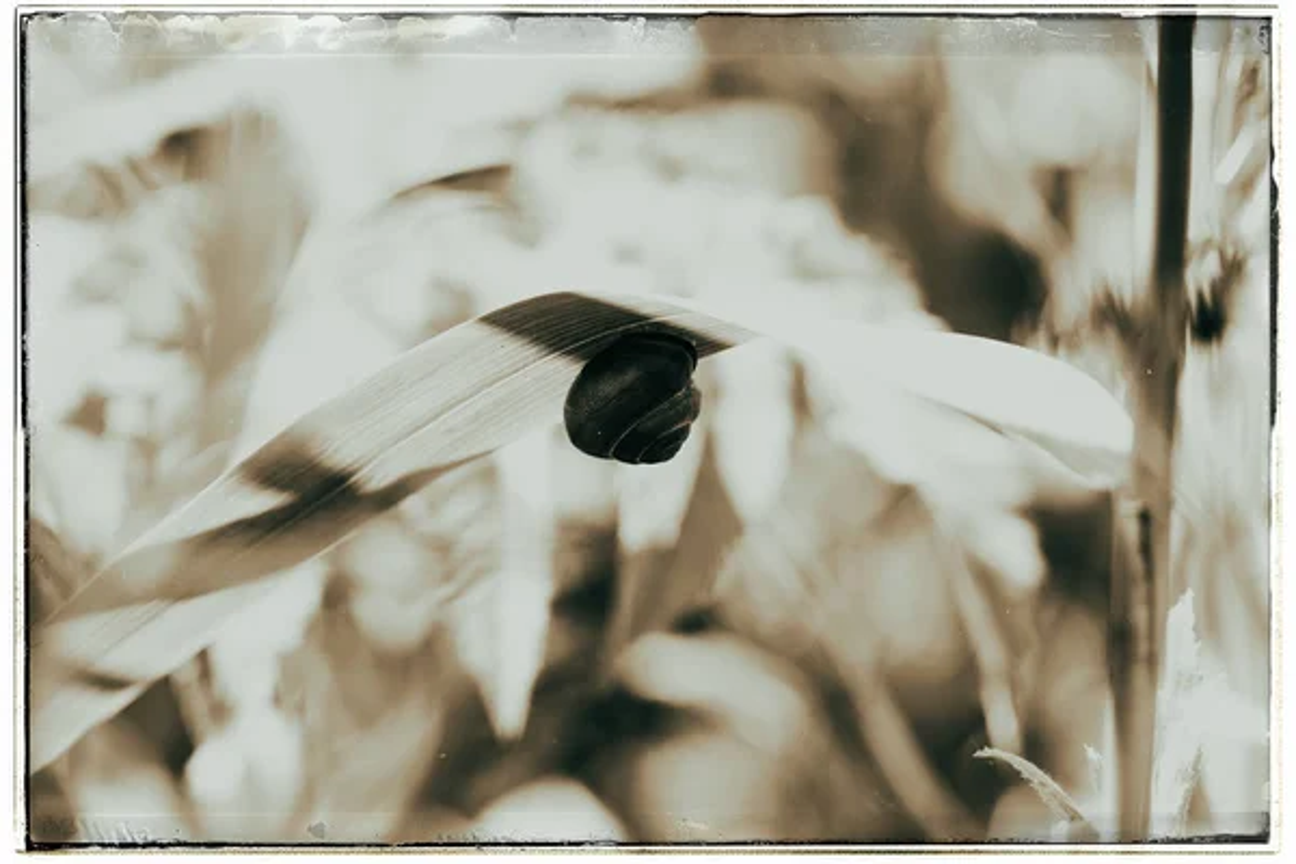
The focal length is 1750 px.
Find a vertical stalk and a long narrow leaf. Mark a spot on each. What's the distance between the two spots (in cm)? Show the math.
Vertical stalk: pixel (1154, 446), depth ~ 24.2 cm
Long narrow leaf: pixel (446, 433), depth ~ 24.0 cm
Gap in the image plane ~ 9.8 cm
Depth gap = 24.2 - 24.0 = 0.2 cm
Total distance = sqrt(gap in the image plane**2 + depth gap**2) = sqrt(9.8**2 + 0.2**2) = 9.8 cm
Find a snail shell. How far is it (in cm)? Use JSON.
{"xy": [636, 400], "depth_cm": 23.8}
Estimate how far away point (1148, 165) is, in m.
0.242
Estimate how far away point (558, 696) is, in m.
0.239
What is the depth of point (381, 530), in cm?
24.0
